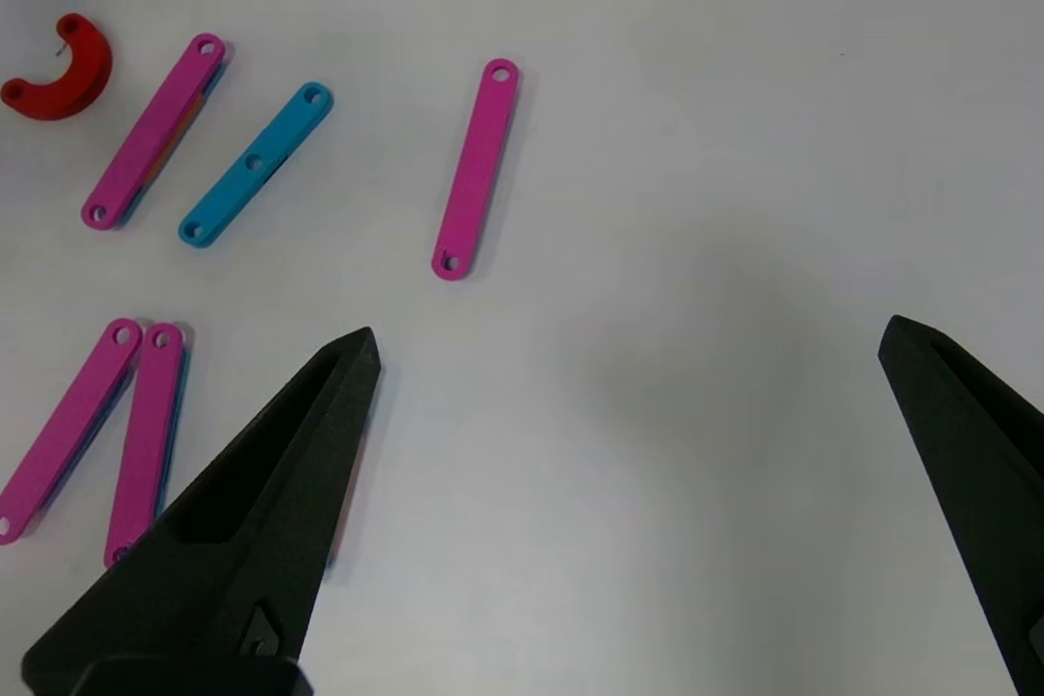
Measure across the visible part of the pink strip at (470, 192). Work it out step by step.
True span ≈ 13.1 cm
Opposite edges: (447, 280), (506, 59)
Span in the image = √((506 - 447)² + (280 - 59)²) = 229 px
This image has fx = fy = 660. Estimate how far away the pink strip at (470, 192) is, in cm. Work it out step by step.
Distance = focal length · true span / span in the image = 660 · 13.1 / 229 = 37.8 cm
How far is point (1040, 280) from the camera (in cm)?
34.5
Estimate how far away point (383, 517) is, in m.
0.335
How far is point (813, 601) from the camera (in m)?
0.319
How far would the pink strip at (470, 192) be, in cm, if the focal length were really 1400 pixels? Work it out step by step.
Distance = focal length · true span / span in the image = 1400 · 13.1 / 229 = 80.1 cm
